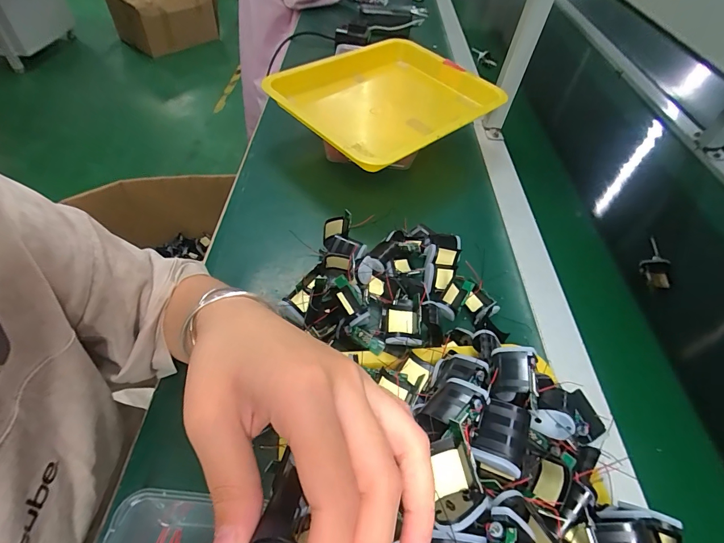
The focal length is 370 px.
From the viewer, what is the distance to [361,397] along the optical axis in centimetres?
14.5

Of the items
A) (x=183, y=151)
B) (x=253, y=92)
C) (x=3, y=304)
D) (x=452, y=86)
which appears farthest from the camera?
(x=183, y=151)

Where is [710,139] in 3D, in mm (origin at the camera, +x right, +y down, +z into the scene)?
(671, -254, 715)

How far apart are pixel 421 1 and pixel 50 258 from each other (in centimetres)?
121.2

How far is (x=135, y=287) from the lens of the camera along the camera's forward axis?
0.895ft

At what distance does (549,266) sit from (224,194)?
35.12 inches

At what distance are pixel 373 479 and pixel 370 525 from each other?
0.014 meters

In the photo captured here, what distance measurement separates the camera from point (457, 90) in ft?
2.125

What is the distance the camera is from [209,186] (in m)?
1.052

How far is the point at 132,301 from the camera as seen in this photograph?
0.272 m

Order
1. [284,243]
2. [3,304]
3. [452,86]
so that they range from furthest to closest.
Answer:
[452,86]
[284,243]
[3,304]

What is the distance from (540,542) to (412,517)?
13.1 cm

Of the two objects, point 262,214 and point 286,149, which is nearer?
point 262,214

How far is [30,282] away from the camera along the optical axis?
8.43 inches

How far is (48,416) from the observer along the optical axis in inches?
9.20

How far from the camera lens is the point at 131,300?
0.271 meters

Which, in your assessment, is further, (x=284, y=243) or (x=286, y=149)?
(x=286, y=149)

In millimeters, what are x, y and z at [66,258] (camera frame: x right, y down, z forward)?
(-186, -8, 233)

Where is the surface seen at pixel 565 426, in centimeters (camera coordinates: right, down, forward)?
(15.4, 11.8, 28.1)

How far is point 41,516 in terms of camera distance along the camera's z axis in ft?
0.739

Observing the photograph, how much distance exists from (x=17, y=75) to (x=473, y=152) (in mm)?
2478

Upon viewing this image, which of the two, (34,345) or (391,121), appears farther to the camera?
(391,121)

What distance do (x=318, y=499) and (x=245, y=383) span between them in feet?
0.157
